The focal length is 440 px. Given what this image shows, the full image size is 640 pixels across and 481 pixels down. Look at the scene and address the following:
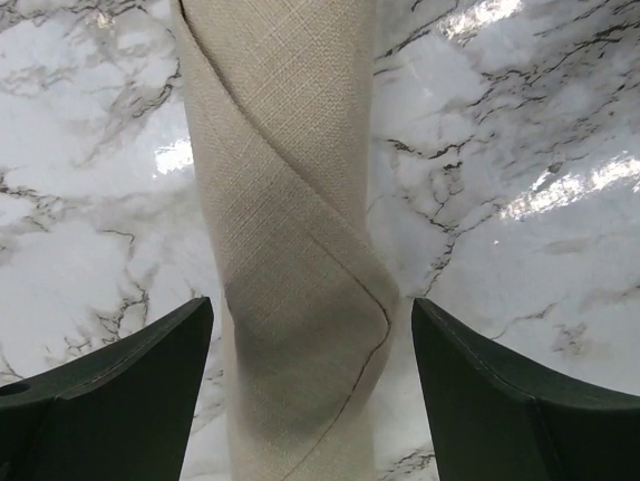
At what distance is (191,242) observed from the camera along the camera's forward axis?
0.19 meters

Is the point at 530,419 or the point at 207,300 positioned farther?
the point at 207,300

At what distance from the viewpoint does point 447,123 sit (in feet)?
0.53

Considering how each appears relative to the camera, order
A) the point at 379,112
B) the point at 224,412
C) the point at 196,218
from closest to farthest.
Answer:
the point at 379,112 < the point at 196,218 < the point at 224,412

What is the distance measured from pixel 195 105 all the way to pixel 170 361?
0.07m

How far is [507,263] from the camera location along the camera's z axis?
173mm

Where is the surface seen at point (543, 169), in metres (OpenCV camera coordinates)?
(0.083, -0.026, 0.160)

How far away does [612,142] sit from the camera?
0.505ft

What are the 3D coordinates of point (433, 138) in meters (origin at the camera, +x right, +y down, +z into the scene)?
(0.042, -0.038, 0.163)

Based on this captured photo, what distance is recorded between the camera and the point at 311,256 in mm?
136

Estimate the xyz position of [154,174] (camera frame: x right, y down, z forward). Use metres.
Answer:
(-0.069, -0.027, 0.184)

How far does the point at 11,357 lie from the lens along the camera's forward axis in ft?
0.74

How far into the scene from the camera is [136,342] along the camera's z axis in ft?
0.34

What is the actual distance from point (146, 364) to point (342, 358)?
0.239ft

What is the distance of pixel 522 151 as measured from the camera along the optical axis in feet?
0.52

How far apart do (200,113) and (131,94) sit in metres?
0.06

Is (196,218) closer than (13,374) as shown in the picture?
Yes

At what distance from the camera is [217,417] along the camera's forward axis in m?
0.22

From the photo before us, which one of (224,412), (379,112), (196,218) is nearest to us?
(379,112)

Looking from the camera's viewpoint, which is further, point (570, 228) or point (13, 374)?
point (13, 374)

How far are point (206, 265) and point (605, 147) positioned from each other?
164 mm

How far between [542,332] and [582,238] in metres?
0.04

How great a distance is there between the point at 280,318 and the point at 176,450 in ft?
0.16
